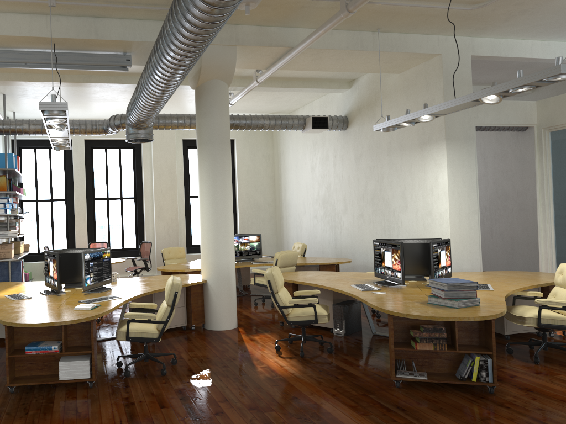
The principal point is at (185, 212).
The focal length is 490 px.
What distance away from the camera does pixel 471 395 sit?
14.3 feet

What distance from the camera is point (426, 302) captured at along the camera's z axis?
16.0 feet

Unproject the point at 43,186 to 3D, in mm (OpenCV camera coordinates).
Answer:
(-5497, -1001, 19090)

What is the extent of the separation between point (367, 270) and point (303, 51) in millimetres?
4835

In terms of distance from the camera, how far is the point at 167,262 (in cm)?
1109

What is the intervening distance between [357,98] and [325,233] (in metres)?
3.25

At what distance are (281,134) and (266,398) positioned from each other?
10.5 meters

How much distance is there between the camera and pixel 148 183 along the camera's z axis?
1372cm

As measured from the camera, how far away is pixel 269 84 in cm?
1002

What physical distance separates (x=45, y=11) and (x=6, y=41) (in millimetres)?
670

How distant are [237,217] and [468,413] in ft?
34.5

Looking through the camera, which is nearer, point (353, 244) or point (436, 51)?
point (436, 51)

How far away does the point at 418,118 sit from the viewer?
6.51 m

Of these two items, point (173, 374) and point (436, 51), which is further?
point (436, 51)

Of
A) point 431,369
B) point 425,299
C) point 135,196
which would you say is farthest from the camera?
point 135,196

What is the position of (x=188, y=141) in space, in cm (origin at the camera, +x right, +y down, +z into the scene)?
(11, -206, 1419)

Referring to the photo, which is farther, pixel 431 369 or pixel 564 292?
pixel 564 292

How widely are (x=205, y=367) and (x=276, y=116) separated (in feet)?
20.6

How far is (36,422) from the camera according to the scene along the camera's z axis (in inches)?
162

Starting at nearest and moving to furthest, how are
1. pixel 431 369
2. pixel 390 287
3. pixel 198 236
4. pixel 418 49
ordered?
pixel 431 369
pixel 390 287
pixel 418 49
pixel 198 236

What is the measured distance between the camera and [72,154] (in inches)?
523

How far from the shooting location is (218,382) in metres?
4.95

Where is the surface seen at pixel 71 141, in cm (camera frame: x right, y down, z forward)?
(-312, -195, 1348)
